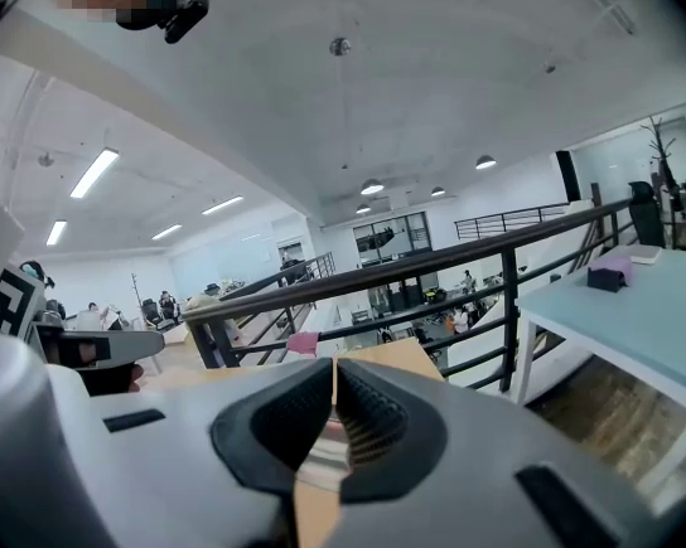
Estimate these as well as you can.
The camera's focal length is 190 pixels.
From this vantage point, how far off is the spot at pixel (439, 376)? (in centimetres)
Roughly 41.8 cm from the viewpoint.

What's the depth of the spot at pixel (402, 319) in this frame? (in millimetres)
It's roughly 726 mm from the lens.

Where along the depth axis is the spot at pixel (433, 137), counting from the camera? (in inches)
That's 150.8 in.

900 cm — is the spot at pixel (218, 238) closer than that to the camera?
yep

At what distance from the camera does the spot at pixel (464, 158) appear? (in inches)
Close to 177.3 in.

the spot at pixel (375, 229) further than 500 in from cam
nope

